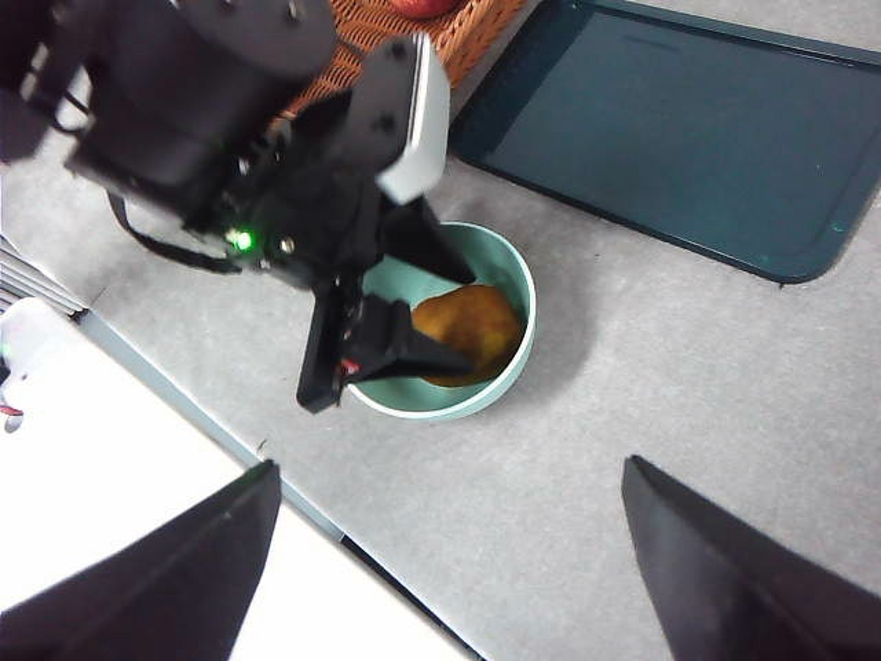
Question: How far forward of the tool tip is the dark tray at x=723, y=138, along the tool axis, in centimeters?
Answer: about 30.1 centimetres

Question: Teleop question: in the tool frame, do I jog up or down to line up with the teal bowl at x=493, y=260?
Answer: down

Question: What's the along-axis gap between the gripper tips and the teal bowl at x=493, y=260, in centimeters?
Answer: about 24.9 centimetres

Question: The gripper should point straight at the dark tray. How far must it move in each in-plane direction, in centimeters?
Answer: right: 16.9 centimetres, up: 4.2 centimetres

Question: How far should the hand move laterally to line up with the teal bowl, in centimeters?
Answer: right: 2.4 centimetres

